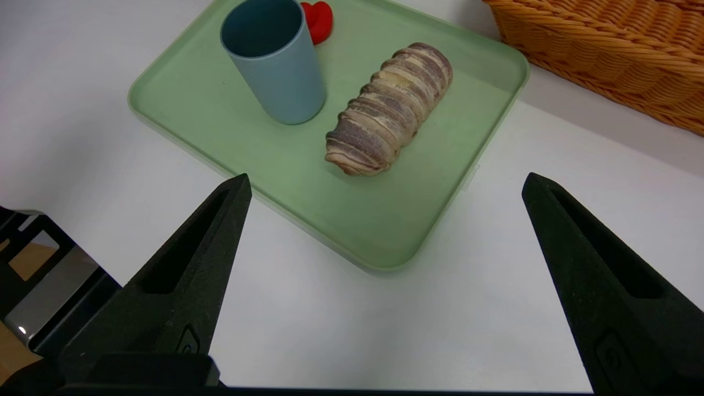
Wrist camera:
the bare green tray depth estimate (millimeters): 327
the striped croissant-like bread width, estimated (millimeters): 66
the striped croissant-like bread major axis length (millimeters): 146
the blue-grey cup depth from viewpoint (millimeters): 327
